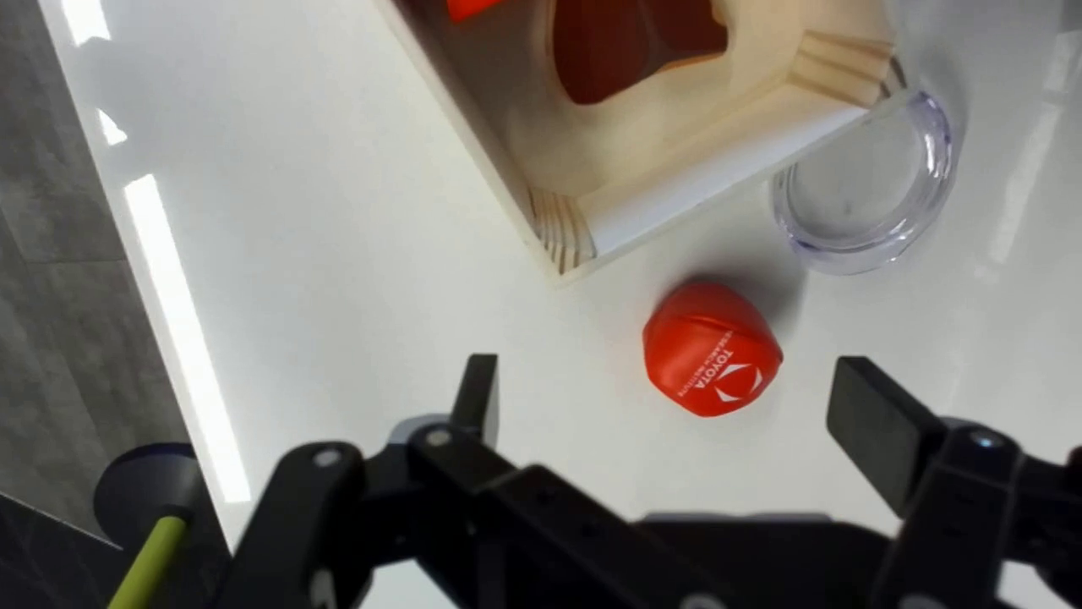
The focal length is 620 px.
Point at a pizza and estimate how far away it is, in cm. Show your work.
Position in the image: (618, 50)
Edges: (553, 52), (721, 52)
Size in the image = 721 - 553 = 168 px
Physical size ≈ 6.2 cm
Distance = focal length · physical size / size in the image = 620 · 6.2 / 168 = 22.9 cm
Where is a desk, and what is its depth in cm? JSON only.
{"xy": [338, 211], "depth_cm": 25.5}
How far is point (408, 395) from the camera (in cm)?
30.2
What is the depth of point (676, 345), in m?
0.257
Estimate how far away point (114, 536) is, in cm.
142.0
